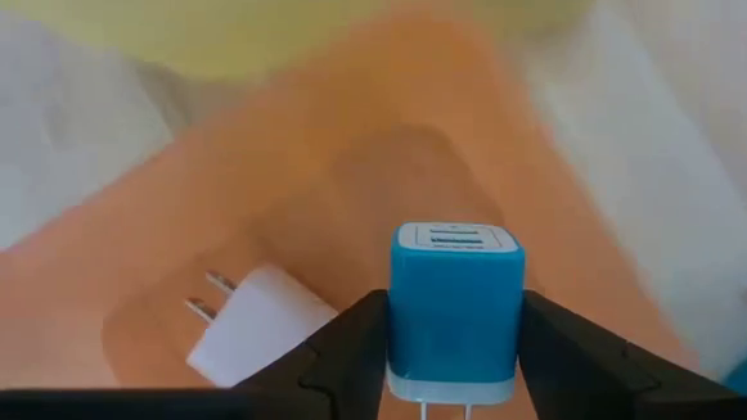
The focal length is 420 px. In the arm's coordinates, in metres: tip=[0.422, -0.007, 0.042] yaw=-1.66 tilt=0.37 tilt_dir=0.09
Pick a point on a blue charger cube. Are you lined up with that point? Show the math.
Blue charger cube: pixel (458, 261)
Where the gripper would land: (454, 303)
Error right in the picture ≈ 0.000 m
Error up in the picture ≈ 0.012 m
Picture right, in the arm's axes = (cos(yaw), sin(yaw)) = (cos(-1.66), sin(-1.66)) = (-0.089, -0.996)
Picture up, in the arm's axes = (-sin(yaw), cos(yaw)) = (0.996, -0.089)
Move = error right · picture right + error up · picture up = 0.000 · (-0.089, -0.996) + 0.012 · (0.996, -0.089) = (0.012, -0.001) m
Target = tip + move = (0.422, -0.007) + (0.012, -0.001) = (0.434, -0.008) m
Distance to move = √(0.012² + (-0.001)²) = 0.012 m
Lined up (within 0.02 m)? 0.012 < 0.02, so yes
